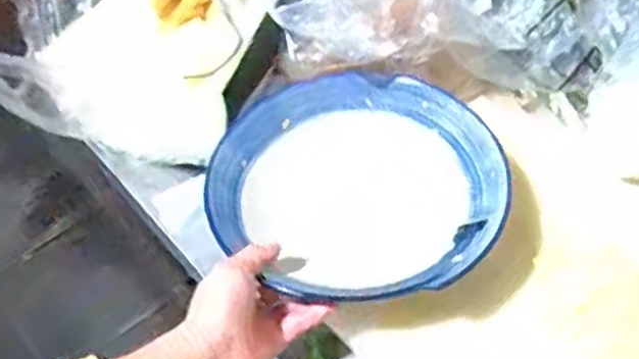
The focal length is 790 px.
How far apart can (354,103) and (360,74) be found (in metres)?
0.027

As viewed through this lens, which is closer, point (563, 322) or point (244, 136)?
point (563, 322)

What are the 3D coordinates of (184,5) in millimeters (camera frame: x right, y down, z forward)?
(-133, -171, 786)

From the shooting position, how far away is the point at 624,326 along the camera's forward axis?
0.596m

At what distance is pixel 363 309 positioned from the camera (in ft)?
2.161

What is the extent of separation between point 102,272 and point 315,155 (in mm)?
1142

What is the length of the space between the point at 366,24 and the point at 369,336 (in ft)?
0.901

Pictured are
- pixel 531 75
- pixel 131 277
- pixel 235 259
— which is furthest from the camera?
pixel 131 277

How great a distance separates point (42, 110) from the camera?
65.9cm

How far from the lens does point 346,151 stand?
71.7 centimetres

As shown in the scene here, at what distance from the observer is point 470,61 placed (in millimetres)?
744

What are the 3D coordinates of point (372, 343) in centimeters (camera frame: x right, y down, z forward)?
(4.4, 13.5, 64.9)

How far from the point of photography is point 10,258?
68.75 inches

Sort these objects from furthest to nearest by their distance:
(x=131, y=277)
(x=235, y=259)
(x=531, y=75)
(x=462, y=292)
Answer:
(x=131, y=277) → (x=531, y=75) → (x=462, y=292) → (x=235, y=259)

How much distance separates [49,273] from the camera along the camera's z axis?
174.5 centimetres

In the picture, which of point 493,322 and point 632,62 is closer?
point 493,322

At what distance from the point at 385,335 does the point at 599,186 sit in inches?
9.43

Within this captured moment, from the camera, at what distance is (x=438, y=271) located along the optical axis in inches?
23.74

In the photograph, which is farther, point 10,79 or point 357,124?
point 357,124

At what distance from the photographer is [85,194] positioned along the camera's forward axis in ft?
5.806

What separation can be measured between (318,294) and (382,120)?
0.196 m

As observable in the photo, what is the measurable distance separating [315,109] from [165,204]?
0.572ft

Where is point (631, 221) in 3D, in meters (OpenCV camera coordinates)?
(0.273, 0.037, 0.681)
